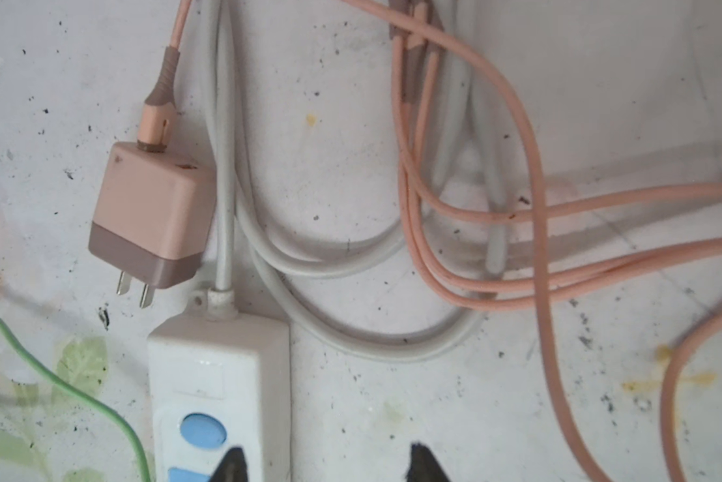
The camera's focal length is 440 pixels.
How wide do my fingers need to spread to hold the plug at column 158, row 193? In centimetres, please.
4.5 cm

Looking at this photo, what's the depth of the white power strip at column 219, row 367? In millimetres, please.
162 mm

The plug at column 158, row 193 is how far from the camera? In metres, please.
0.167 m

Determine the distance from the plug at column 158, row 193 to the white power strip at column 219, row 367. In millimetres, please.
65 mm

